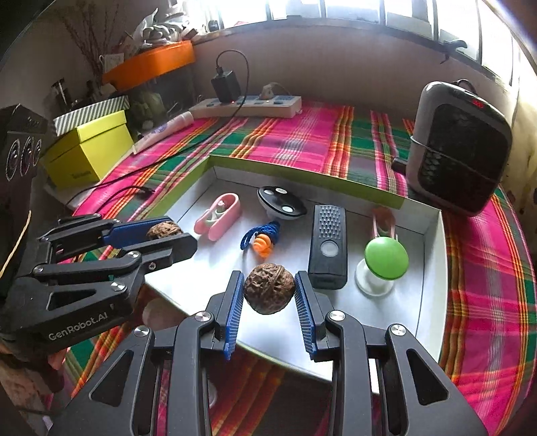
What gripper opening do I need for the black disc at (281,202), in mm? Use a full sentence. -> From the image, the width of the black disc at (281,202) is estimated at 40mm.
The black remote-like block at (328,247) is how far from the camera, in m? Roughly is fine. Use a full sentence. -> Measured from the camera, the black remote-like block at (328,247) is 0.14m away.
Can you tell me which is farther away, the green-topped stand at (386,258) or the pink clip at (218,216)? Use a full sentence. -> As for the green-topped stand at (386,258) and the pink clip at (218,216), the farther away is the pink clip.
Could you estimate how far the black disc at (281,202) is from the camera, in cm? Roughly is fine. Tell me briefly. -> The depth of the black disc at (281,202) is 17cm.
